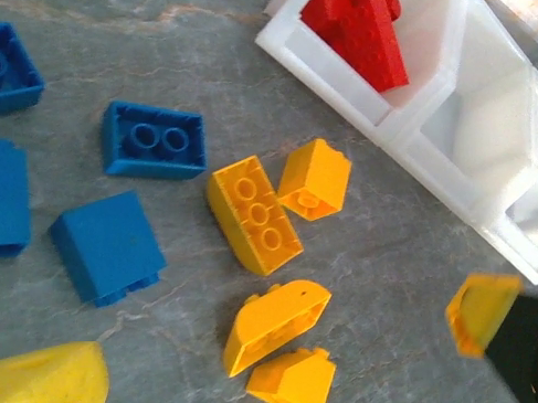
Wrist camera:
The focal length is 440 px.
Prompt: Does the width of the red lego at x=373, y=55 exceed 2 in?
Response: No

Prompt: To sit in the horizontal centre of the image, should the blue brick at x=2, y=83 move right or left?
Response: Right

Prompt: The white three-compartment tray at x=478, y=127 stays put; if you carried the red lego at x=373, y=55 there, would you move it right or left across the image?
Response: Right

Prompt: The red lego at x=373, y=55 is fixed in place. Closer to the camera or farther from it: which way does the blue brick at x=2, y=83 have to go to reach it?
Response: Farther

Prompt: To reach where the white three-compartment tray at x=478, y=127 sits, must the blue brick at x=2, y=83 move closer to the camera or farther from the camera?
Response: Farther

